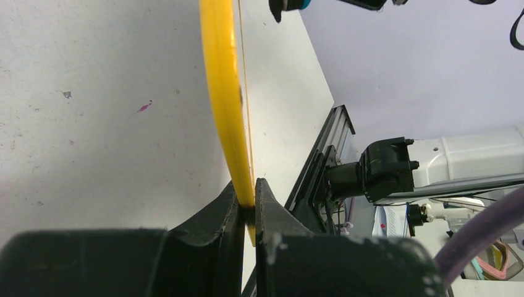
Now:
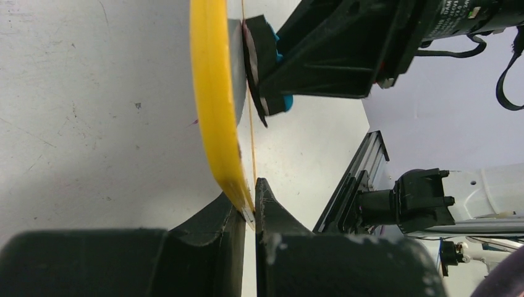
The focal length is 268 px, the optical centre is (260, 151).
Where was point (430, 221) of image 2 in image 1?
[394, 186]
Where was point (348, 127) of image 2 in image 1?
[313, 103]
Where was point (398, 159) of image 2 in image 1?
[364, 132]
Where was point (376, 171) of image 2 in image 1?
[343, 144]
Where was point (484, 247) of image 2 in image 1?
[444, 206]
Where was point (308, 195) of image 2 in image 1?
[275, 176]
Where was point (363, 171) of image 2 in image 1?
[330, 146]
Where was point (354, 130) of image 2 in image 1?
[319, 106]
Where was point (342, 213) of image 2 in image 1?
[311, 190]
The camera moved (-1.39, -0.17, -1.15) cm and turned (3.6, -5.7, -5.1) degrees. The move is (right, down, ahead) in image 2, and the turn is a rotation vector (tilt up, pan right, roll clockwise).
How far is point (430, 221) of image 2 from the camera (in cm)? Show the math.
Same point in image 1: (394, 186)
Lens distortion: small
With the camera's turn undone = (394, 186) rotated by (-3.6, 5.7, 5.1) degrees = (426, 220)
Disparity in x = 426 - 430 = -4 px, too small to triangulate
Depth ≈ 40.4 cm
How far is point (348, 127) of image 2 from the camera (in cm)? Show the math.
Same point in image 1: (313, 103)
Lens distortion: small
With the camera's turn undone = (313, 103) rotated by (-3.6, 5.7, 5.1) degrees = (344, 125)
Disparity in x = 344 - 348 = -4 px, too small to triangulate
Depth ≈ 55.0 cm
